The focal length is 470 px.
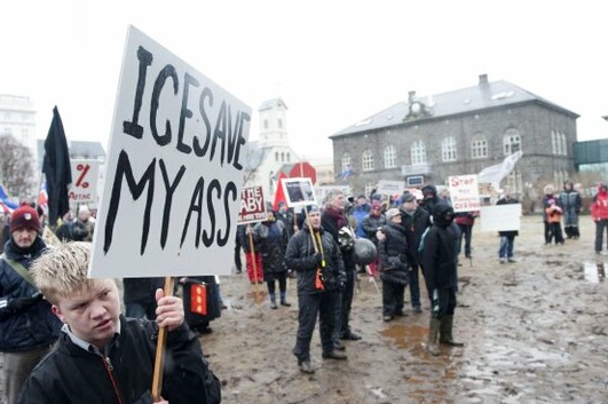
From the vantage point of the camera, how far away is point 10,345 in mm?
3869

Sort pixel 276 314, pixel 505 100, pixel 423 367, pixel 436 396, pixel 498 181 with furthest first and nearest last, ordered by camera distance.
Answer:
pixel 505 100 → pixel 498 181 → pixel 276 314 → pixel 423 367 → pixel 436 396

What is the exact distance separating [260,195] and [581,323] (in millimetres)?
6142

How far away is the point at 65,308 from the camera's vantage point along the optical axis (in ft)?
6.36

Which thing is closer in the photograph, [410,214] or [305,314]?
[305,314]

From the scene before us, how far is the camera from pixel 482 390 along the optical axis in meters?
4.90

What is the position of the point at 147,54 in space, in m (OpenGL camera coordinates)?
(-0.64, 0.60, -1.91)

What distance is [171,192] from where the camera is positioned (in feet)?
6.94

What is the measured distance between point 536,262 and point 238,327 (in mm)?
8561

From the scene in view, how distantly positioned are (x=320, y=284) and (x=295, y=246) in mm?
601

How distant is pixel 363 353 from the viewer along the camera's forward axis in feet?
20.8

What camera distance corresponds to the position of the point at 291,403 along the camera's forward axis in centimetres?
485

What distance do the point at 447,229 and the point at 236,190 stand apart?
14.5 feet

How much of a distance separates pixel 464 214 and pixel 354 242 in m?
7.24

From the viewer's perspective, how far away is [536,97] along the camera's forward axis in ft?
151

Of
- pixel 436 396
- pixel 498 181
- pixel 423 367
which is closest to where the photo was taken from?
pixel 436 396

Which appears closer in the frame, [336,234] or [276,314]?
[336,234]

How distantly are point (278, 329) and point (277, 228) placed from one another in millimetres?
2704

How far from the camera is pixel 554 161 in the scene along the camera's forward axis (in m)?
48.5

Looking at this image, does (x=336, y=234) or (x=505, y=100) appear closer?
(x=336, y=234)

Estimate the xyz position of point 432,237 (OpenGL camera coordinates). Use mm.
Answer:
(1695, -469, -6229)

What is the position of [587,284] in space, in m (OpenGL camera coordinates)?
(5.74, -1.67, -9.55)

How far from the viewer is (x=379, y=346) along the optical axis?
6632 mm
